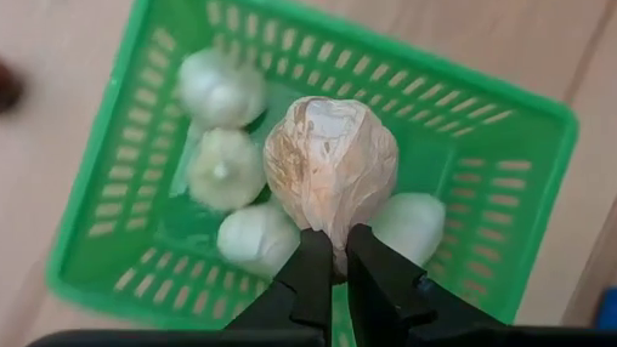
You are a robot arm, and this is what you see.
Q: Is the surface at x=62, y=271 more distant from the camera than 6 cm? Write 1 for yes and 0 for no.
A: 1
